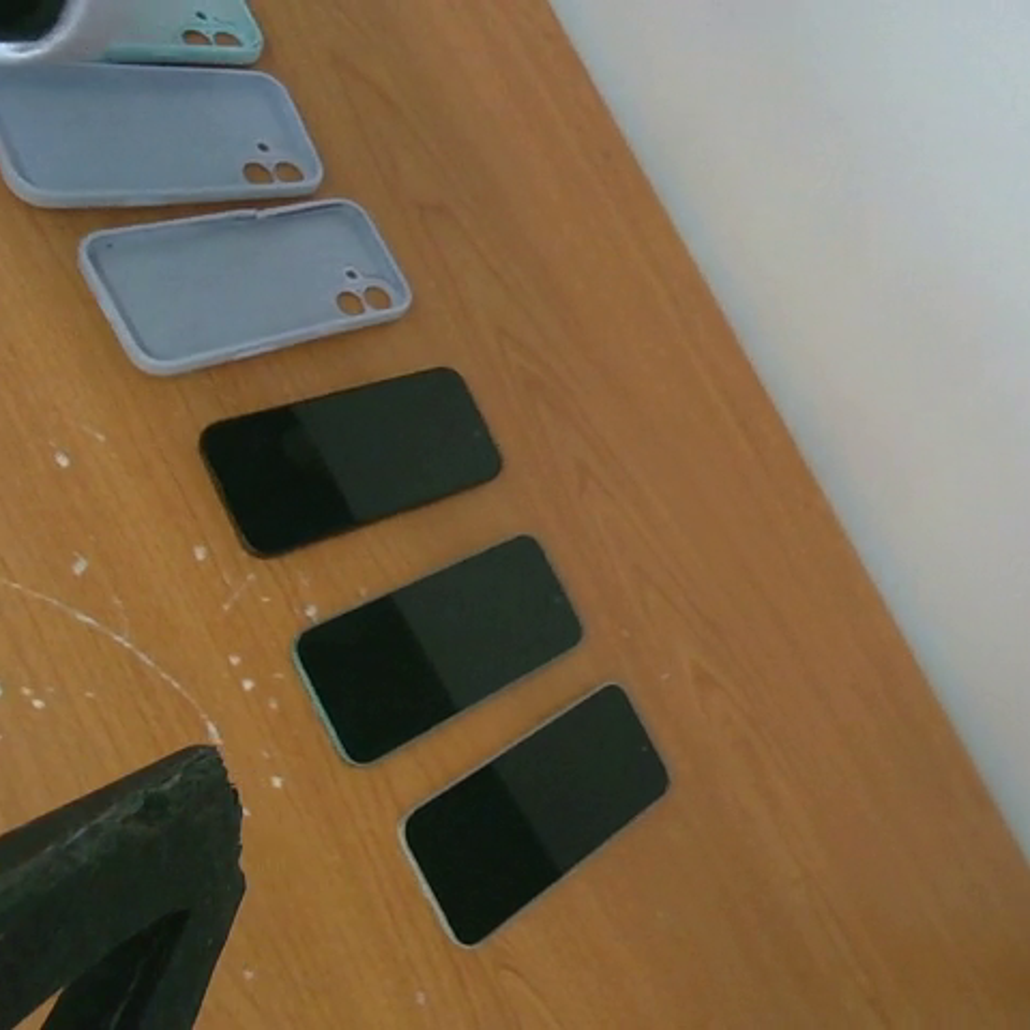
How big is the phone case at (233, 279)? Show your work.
True span: about 15.2 cm
Opposite edges: (104, 310), (384, 245)
Span in the image = sqrt((384 - 104)^2 + (310 - 245)^2) = 287 px
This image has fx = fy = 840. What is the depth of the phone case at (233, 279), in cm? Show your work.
Distance from the camera = focal length * true span / span in the image = 840 * 15.2 / 287 = 44.5 cm
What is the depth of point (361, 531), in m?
0.429
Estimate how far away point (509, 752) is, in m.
0.428
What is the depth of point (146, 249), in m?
0.408
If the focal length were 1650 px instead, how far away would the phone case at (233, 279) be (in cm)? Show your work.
Distance from the camera = focal length * true span / span in the image = 1650 * 15.2 / 287 = 87.4 cm
